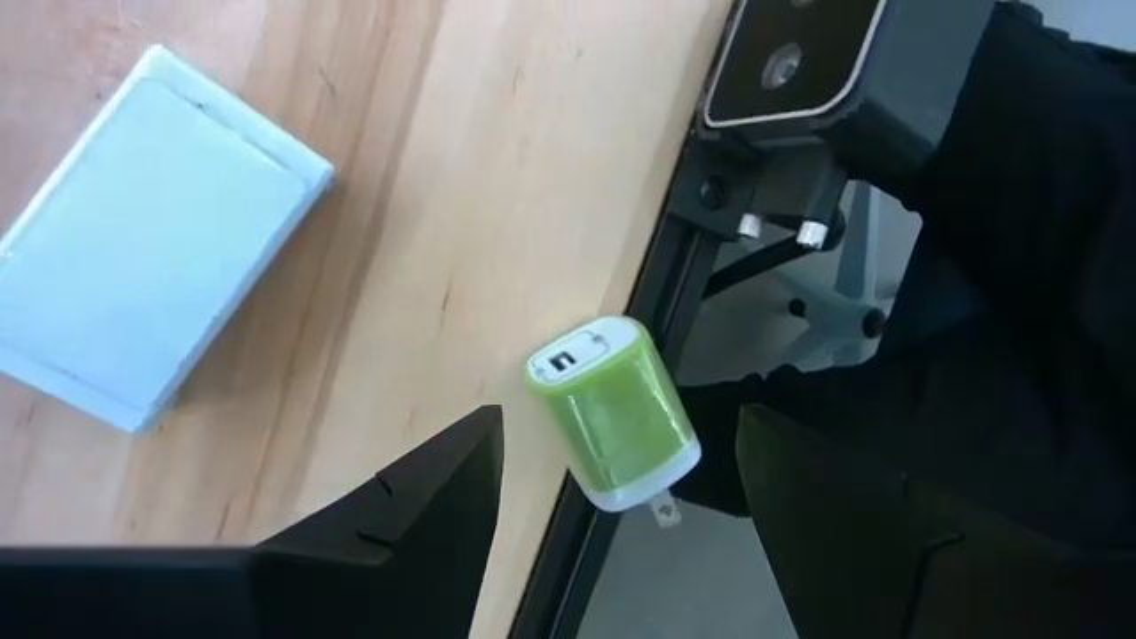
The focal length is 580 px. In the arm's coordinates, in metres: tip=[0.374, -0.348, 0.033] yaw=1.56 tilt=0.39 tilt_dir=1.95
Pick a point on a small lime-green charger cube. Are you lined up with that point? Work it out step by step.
Small lime-green charger cube: at (611, 412)
Where the gripper would land: (600, 404)
Error right in the picture ≈ 0.002 m
Error up in the picture ≈ -0.002 m
Picture right, in the arm's axes = (cos(yaw), sin(yaw)) = (cos(1.56), sin(1.56)) = (0.011, 1.000)
Picture up, in the arm's axes = (-sin(yaw), cos(yaw)) = (-1.000, 0.011)
Move = error right × picture right + error up × picture up = 0.002 × (0.011, 1.000) + (-0.002) × (-1.000, 0.011) = (0.002, 0.002) m
Goal = tip + move = (0.374, -0.348) + (0.002, 0.002) = (0.376, -0.346) m
Distance to move = √(0.002² + 0.002²) = 0.003 m
Lined up (within 0.02 m)? 0.003 < 0.02, so yes
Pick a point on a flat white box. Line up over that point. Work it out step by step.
Flat white box: at (151, 231)
Where the gripper would land: (600, 404)
Error right in the picture ≈ -0.078 m
Error up in the picture ≈ 0.037 m
Picture right, in the arm's axes = (cos(yaw), sin(yaw)) = (cos(1.56), sin(1.56)) = (0.011, 1.000)
Picture up, in the arm's axes = (-sin(yaw), cos(yaw)) = (-1.000, 0.011)
Move = error right × picture right + error up × picture up = -0.078 × (0.011, 1.000) + 0.037 × (-1.000, 0.011) = (-0.038, -0.078) m
Goal = tip + move = (0.374, -0.348) + (-0.038, -0.078) = (0.336, -0.426) m
Distance to move = √((-0.038)² + (-0.078)²) = 0.087 m
Already lined up (within 0.02 m)? 0.087 ≥ 0.02, so no
